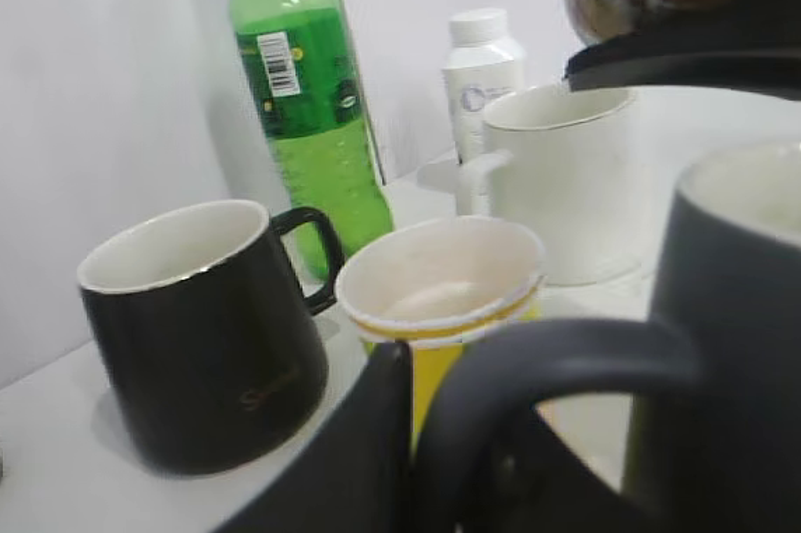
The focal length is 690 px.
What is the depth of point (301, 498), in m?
0.07
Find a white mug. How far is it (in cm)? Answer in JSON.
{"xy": [565, 175], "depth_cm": 34.1}
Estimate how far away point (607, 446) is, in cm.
25.1
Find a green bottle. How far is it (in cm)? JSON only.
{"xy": [298, 91], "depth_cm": 37.3}
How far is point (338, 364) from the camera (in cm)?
33.5
